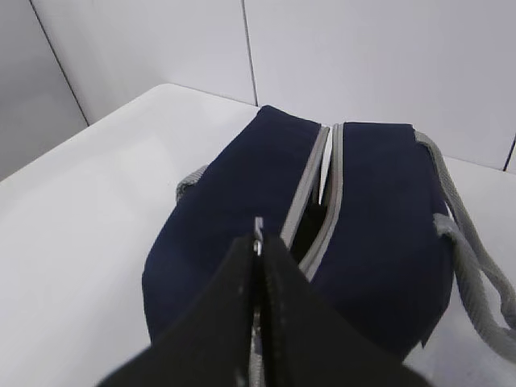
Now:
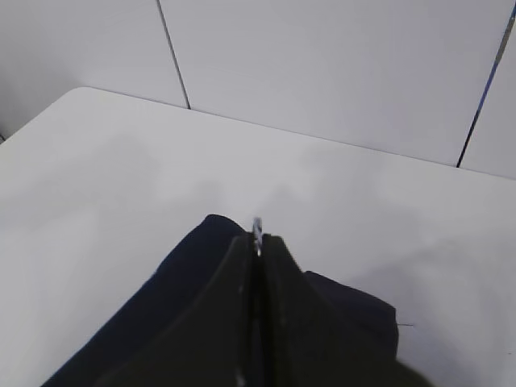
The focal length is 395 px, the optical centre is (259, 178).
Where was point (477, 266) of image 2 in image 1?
[512, 253]
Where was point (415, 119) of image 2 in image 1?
[463, 120]
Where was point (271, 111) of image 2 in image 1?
[329, 109]
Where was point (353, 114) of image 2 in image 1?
[405, 113]
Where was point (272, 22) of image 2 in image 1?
[339, 24]
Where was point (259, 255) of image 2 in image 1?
on the gripper
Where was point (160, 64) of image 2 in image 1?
[236, 63]
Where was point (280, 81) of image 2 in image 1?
[340, 80]
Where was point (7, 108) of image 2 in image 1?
[100, 100]
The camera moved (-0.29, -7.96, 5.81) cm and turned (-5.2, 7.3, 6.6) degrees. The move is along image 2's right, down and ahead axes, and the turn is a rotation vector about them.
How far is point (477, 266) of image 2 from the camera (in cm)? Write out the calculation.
Same point in image 1: (512, 253)
Lens distortion: small
With the camera's turn undone = (512, 253) rotated by (5.2, -7.3, -6.6) degrees = (448, 188)
Parallax in y = 188 - 266 = -78 px
Pixels from centre = 188 - 178 = 10 px
Depth = (focal length * move down - pixels from centre * move ahead) / parallax = (395 * (-7.96) - 10 * 5.81) / (-78) = (-3144.2 - 58.1) / (-78) = -3202.3 / (-78) = 41.1 cm
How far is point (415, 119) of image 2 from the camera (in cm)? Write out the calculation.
Same point in image 1: (463, 120)
Lens distortion: small
With the camera's turn undone = (463, 120) rotated by (5.2, -7.3, -6.6) degrees = (397, 67)
Parallax in y = 67 - 119 = -52 px
Pixels from centre = 67 - 178 = -111 px
Depth = (focal length * move down - pixels from centre * move ahead) / parallax = (395 * (-7.96) - (-111) * 5.81) / (-52) = (-3144.2 - (-644.91)) / (-52) = -2499.29 / (-52) = 48.1 cm
